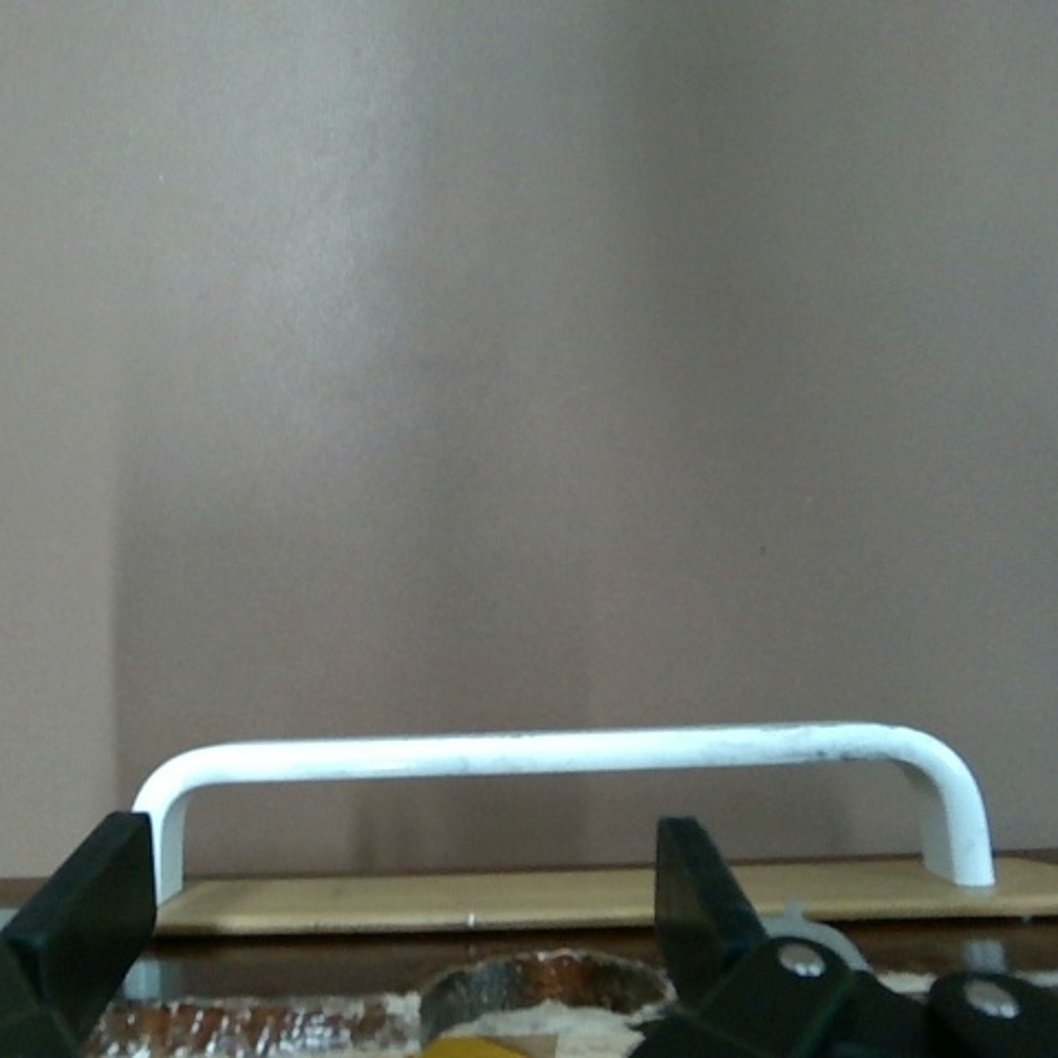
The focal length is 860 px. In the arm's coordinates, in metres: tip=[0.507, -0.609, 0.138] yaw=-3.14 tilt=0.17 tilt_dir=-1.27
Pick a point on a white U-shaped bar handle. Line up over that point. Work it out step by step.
White U-shaped bar handle: at (953, 810)
Where the gripper would land: (452, 740)
Error right in the picture ≈ 0.123 m
Error up in the picture ≈ 0.000 m
Picture right, in the arm's axes = (cos(yaw), sin(yaw)) = (cos(-3.14), sin(-3.14)) = (-1.000, -0.002)
Picture up, in the arm's axes = (-sin(yaw), cos(yaw)) = (0.002, -1.000)
Move = error right × picture right + error up × picture up = 0.123 × (-1.000, -0.002) + 0.000 × (0.002, -1.000) = (-0.123, 0.000) m
New position = tip + move = (0.507, -0.609) + (-0.123, 0.000) = (0.384, -0.609) m
Distance to move = √((-0.123)² + 0.000²) = 0.123 m
Already lined up (within 0.02 m)? 0.123 ≥ 0.02, so no
